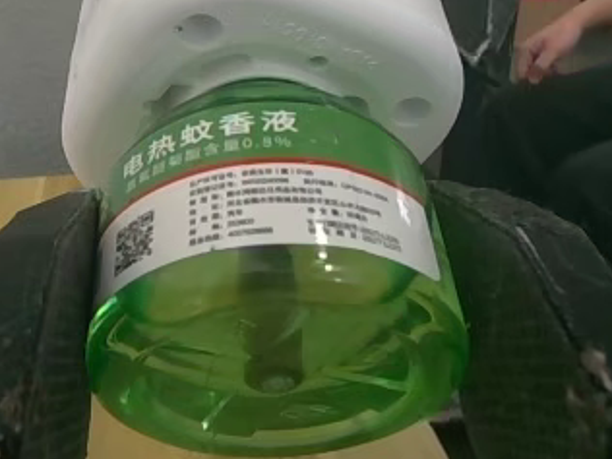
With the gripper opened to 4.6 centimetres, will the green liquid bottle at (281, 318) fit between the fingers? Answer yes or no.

yes

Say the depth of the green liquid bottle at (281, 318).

7.2 centimetres

